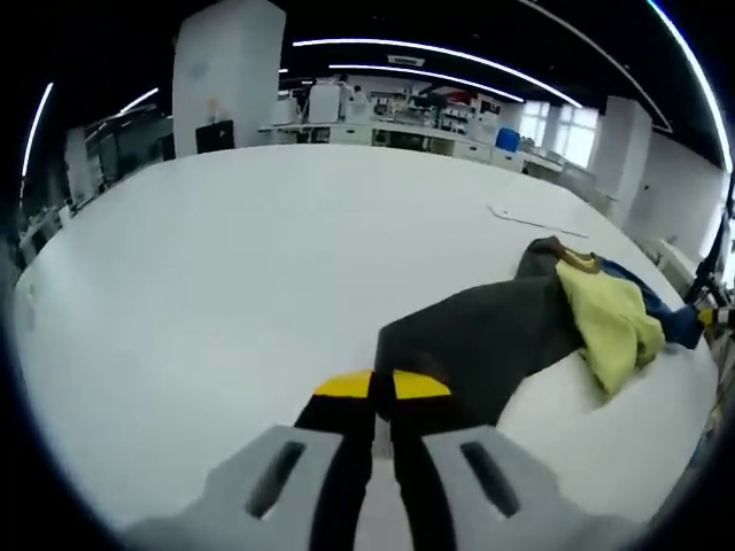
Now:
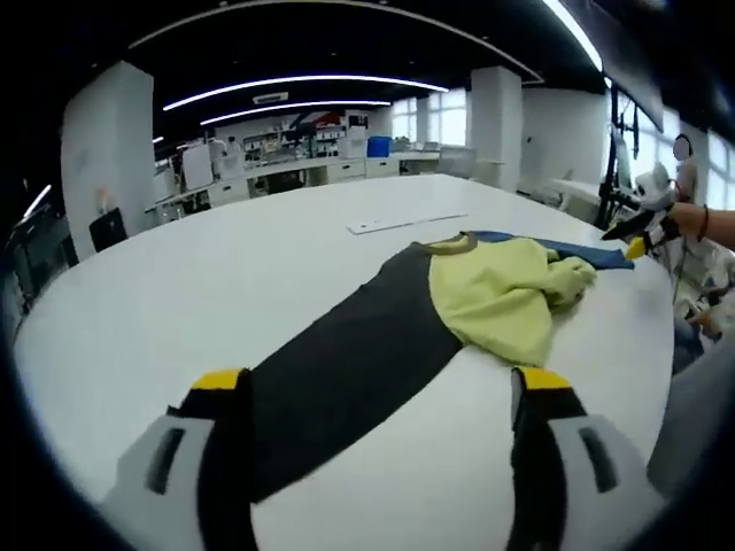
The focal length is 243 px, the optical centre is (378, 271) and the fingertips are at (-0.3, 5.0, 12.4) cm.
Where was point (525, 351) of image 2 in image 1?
[611, 373]
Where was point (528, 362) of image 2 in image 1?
[607, 386]
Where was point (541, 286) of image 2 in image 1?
[637, 328]
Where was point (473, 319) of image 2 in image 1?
[589, 334]
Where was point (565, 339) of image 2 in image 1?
[631, 391]
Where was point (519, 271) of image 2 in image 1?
[625, 309]
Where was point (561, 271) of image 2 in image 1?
[652, 323]
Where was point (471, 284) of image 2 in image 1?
[590, 303]
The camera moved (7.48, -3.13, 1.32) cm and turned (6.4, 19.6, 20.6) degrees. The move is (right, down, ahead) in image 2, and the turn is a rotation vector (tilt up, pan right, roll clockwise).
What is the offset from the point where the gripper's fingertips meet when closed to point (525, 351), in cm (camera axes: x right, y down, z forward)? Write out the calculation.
In image 1: (611, 373)
Lens distortion: too large to triangulate
Estimated depth ≈ 18.4 cm
Right of the camera ≈ 13.5 cm
Down from the camera ≈ 7.4 cm
From the fingertips = (right, down, depth) − fingertips = (13.5, 7.4, 18.4) − (-0.3, 5.0, 12.4) = (13.8, 2.4, 6.0) cm
If I closed now, would that point be between the fingertips? no
